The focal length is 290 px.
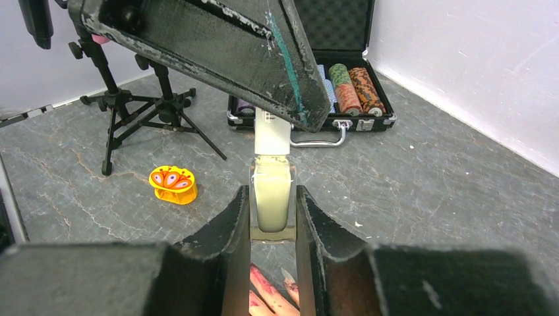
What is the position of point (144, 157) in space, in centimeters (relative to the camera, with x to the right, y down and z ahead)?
(-21.4, -0.3, 45.4)

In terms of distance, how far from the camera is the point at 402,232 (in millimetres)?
400

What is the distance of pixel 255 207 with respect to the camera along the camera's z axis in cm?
12.0

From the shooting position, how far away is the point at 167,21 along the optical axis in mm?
94

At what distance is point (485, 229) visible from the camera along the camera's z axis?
1.355 feet

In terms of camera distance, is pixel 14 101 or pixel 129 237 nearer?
pixel 129 237

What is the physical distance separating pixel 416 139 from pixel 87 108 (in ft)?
2.00

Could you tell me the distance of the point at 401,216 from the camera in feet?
1.37

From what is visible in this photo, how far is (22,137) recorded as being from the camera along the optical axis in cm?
46.4

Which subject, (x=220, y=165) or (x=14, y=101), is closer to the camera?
(x=220, y=165)

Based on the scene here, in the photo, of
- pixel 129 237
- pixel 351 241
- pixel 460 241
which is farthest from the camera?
pixel 460 241

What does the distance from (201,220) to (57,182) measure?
22.5 cm

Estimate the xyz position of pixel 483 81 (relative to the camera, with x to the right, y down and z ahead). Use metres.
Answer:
(0.390, -0.146, 0.536)

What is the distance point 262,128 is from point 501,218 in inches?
18.58

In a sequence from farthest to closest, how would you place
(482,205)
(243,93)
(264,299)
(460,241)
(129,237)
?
(482,205), (460,241), (129,237), (264,299), (243,93)

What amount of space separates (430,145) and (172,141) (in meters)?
0.46

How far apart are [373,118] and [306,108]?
42.6 centimetres

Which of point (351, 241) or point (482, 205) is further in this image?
point (482, 205)

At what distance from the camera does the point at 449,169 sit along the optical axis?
0.48m

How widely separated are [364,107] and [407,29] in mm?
229

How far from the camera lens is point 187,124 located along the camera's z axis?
1.652 ft

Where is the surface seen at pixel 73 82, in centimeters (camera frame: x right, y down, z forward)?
(-42.3, -15.8, 58.3)

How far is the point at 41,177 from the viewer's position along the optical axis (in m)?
0.42
